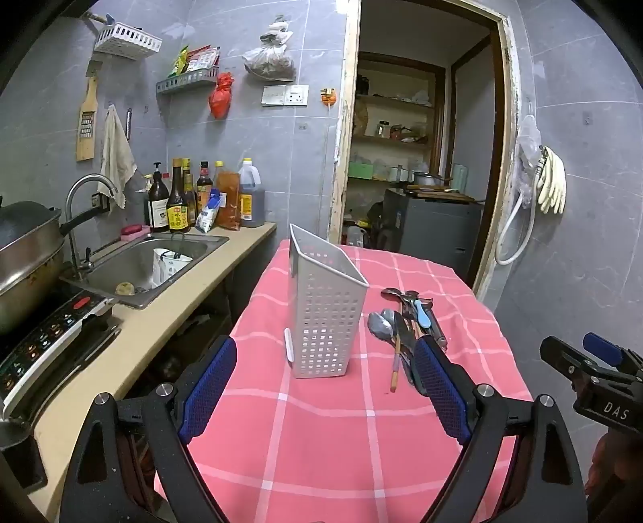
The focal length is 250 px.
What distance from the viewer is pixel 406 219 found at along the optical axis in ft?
4.043

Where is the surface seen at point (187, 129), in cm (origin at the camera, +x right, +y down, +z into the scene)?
(-56.5, -59.1, 78.8)

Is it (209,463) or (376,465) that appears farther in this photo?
(376,465)

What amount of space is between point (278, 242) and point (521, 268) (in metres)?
1.045

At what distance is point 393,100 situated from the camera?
66.92 inches

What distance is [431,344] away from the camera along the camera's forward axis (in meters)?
0.095

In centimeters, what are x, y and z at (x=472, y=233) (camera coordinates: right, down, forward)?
(87.6, -22.5, 125.0)

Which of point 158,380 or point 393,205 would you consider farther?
point 393,205

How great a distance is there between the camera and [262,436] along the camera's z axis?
19.6 cm

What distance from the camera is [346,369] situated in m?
0.315

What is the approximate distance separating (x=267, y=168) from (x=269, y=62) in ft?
1.339

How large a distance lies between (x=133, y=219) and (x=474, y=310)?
1.114m

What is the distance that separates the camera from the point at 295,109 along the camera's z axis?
0.747m

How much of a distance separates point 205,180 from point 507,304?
1.392m

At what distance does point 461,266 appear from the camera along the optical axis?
1334 mm

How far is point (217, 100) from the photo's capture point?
66.9 cm

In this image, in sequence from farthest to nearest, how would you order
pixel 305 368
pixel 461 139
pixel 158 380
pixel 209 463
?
pixel 461 139, pixel 158 380, pixel 305 368, pixel 209 463

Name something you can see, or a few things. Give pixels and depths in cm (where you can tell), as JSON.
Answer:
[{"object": "white perforated utensil holder", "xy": [328, 311], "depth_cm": 25.1}, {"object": "counter", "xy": [168, 317], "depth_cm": 35.5}, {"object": "wok", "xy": [24, 257]}, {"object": "pink checked tablecloth", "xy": [321, 422], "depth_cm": 23.3}, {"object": "sink", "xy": [152, 262], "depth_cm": 68.6}, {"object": "induction cooker", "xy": [44, 345]}]
